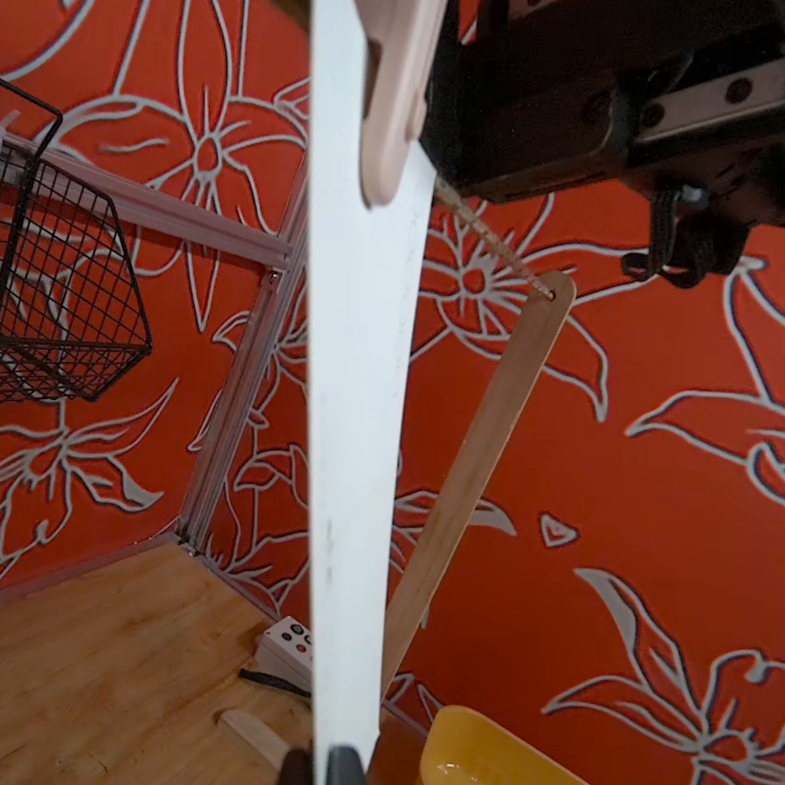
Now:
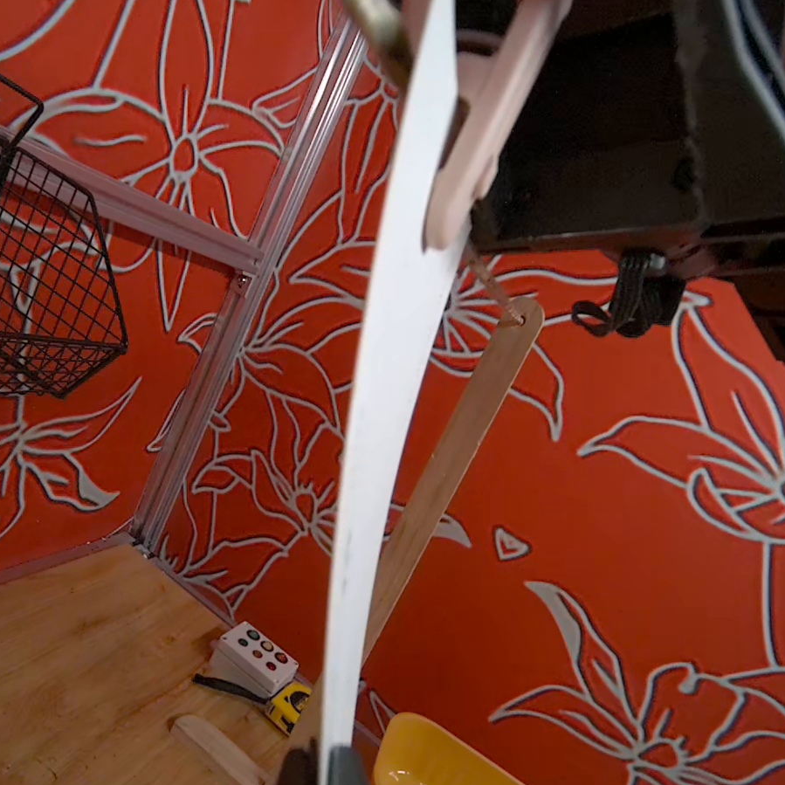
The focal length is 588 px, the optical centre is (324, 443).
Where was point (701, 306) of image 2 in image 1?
[756, 270]
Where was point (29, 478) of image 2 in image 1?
[74, 481]
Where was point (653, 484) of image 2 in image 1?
[710, 462]
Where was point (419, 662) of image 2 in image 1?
[464, 653]
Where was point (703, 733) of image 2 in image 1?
[774, 725]
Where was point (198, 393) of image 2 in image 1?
[235, 391]
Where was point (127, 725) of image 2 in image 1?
[173, 719]
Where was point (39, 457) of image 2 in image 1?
[83, 460]
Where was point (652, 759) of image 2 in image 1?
[719, 752]
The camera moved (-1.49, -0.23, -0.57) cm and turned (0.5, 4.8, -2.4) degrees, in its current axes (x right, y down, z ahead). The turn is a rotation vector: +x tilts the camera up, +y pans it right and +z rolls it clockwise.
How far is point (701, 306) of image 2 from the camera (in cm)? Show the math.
Same point in image 1: (756, 270)
Lens distortion: small, but non-square pixels can throw off triangulation
Estimated depth ≈ 59.5 cm
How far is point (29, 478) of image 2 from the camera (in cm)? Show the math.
Same point in image 1: (74, 481)
Lens distortion: small
Without the rotation = (74, 481) rotated by (-0.5, -4.8, 2.4) degrees = (12, 476)
Parallax in x = 12 - 29 = -17 px
Pixels from centre = 12 - 324 = -312 px
Depth = (focal length × move right - pixels from centre × move ahead) / parallax = (588 × (-1.49) - (-312) × (-0.57)) / (-17) = (-876.12 - 177.84) / (-17) = -1053.96 / (-17) = 62.0 cm
